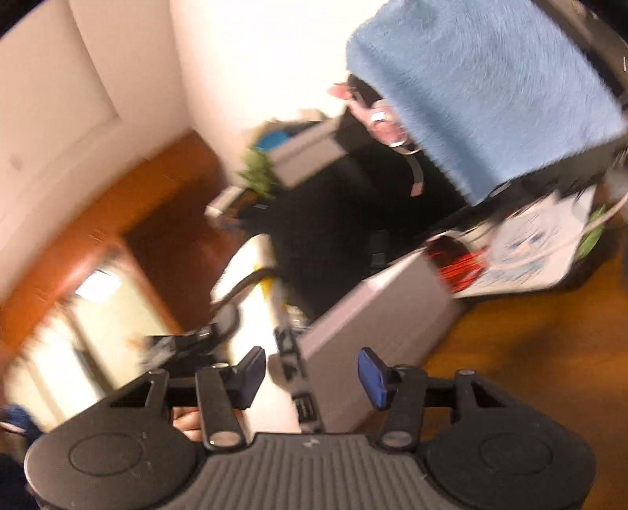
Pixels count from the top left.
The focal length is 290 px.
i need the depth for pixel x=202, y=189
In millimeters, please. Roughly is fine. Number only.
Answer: 2159
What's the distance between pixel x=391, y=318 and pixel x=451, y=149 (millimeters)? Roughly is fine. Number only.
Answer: 283
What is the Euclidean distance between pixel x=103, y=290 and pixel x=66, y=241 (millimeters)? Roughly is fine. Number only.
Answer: 552
